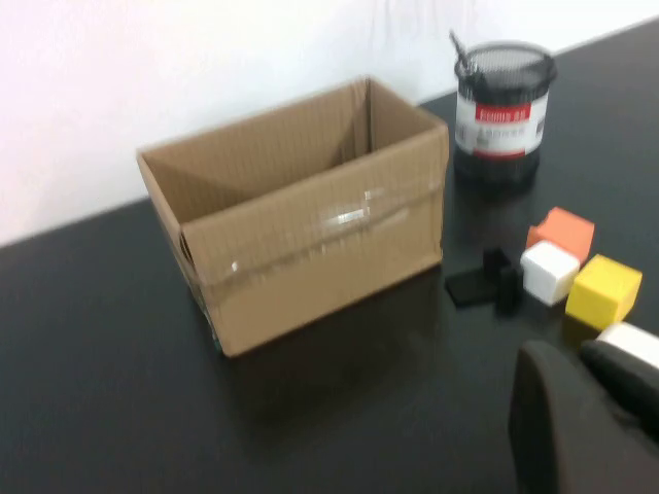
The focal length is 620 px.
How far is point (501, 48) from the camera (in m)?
0.575
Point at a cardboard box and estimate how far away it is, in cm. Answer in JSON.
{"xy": [299, 208], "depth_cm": 40.5}
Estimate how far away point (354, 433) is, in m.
0.407
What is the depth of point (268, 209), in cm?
39.4
